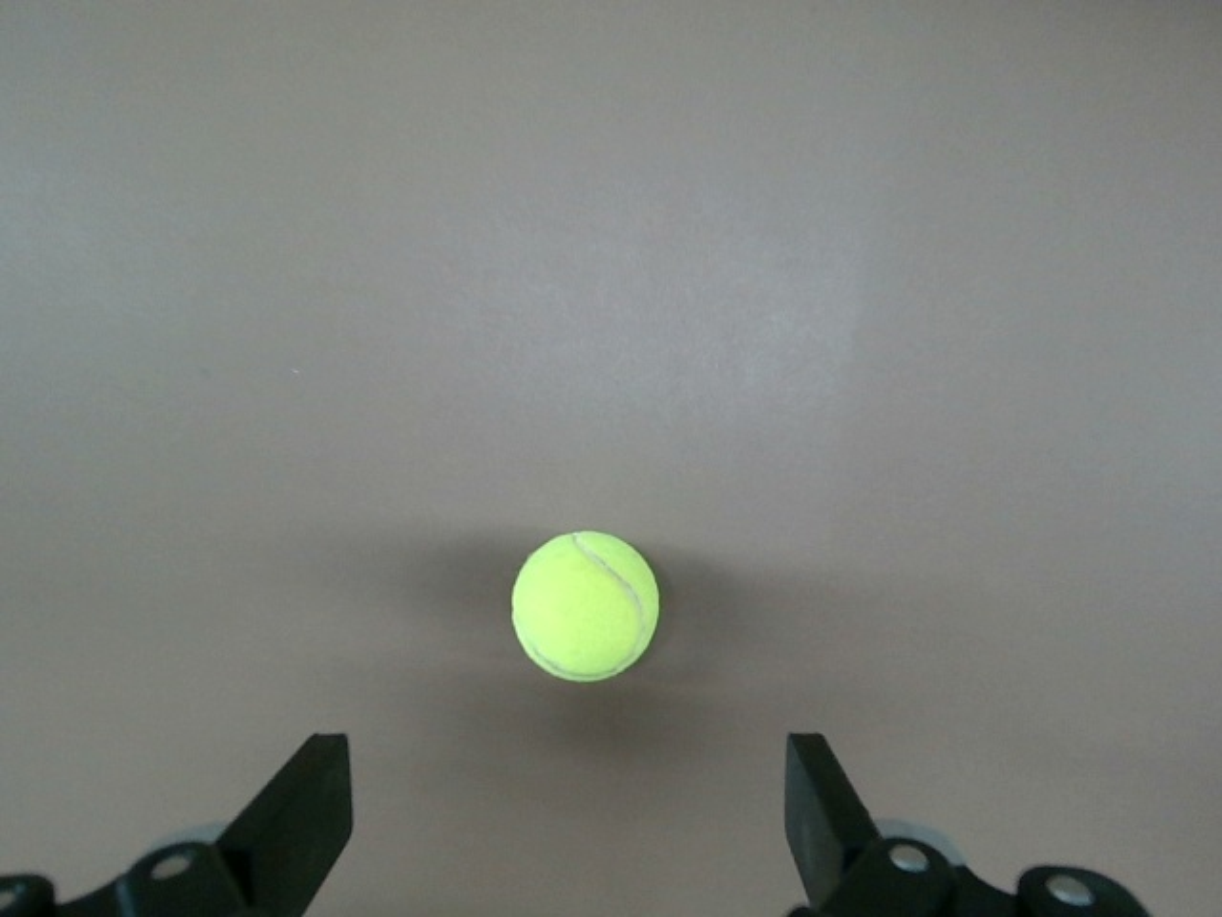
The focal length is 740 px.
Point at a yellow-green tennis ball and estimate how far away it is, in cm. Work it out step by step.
Location: (583, 591)
Edge pixels: (585, 532), (585, 681)
Apparent span = 681 - 532 = 149 px
Actual span ~ 6.7 cm
Depth = focal length * actual span / apparent span = 740 * 6.7 / 149 = 33.3 cm
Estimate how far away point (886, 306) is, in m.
0.355
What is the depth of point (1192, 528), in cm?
35.6
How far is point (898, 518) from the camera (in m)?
0.361
